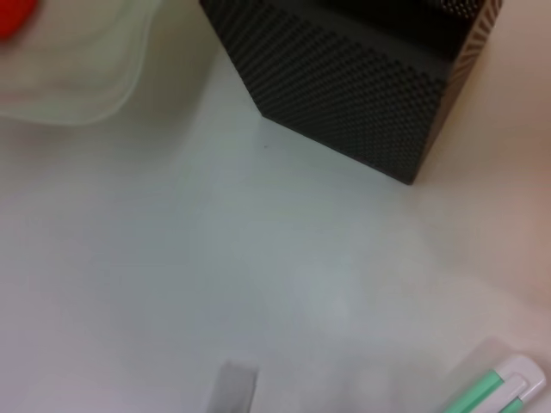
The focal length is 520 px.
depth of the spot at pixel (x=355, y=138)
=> Its depth is about 18.5 centimeters.
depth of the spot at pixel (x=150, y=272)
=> Its depth is about 21.8 centimeters.
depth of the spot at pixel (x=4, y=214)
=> Its depth is about 23.2 centimeters.
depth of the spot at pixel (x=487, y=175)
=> Its depth is about 20.4 centimeters.
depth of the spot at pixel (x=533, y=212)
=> Its depth is about 19.9 centimeters.
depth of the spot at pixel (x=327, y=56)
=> Its depth is about 13.3 centimeters.
